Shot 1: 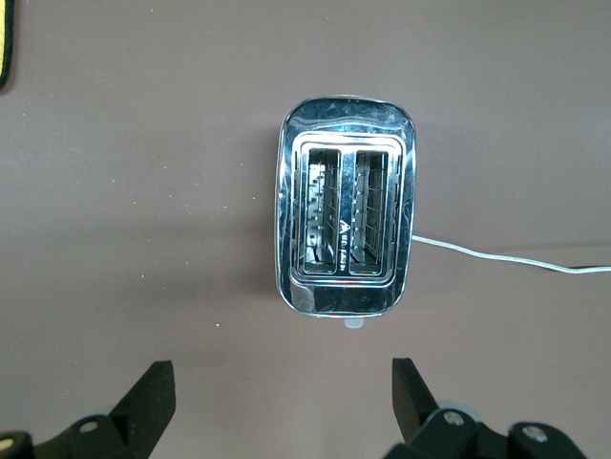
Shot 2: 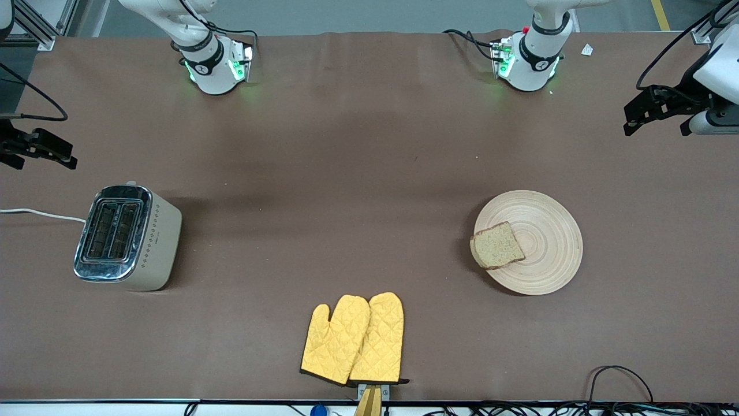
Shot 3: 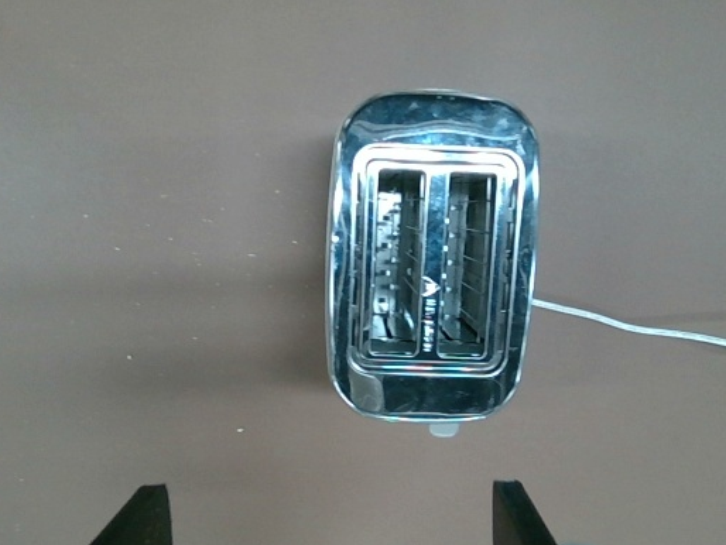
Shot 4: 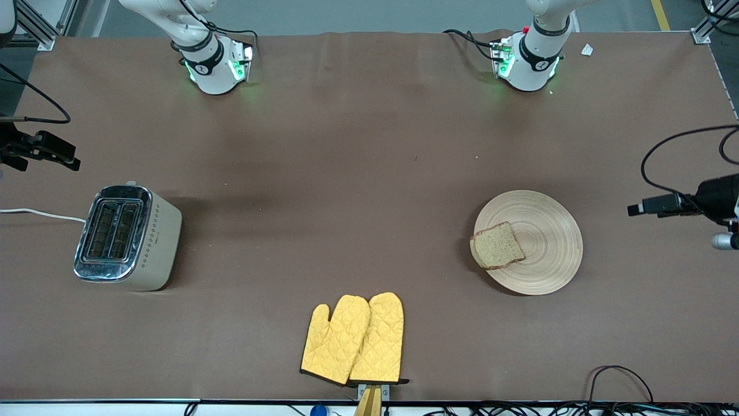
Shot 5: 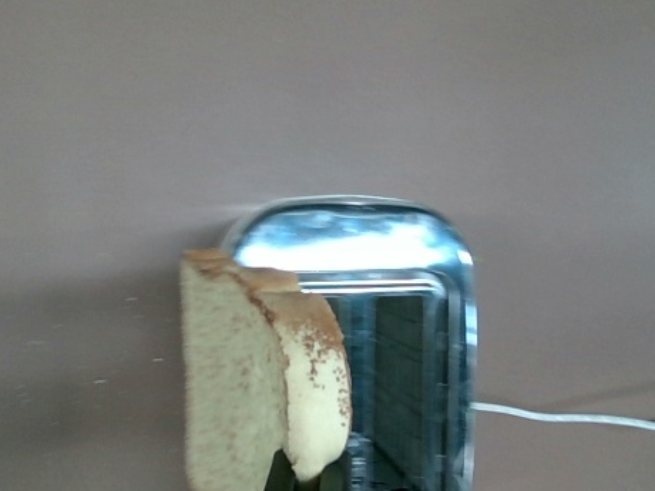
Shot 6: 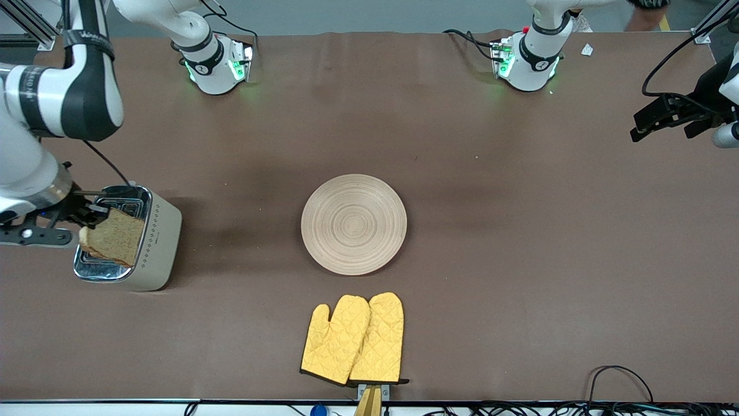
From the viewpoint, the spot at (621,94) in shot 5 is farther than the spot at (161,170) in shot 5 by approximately 10.6 cm.
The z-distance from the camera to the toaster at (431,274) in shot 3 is 40.6 cm.
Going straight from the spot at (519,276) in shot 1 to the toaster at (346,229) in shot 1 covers 37.7 cm.
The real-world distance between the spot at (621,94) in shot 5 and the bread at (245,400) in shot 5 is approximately 55.4 cm.
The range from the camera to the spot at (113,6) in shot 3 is 54.9 cm.
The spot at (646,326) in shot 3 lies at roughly 59.4 cm from the camera.
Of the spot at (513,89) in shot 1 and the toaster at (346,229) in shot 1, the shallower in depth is the toaster at (346,229) in shot 1.
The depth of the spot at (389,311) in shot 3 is 50.5 cm.
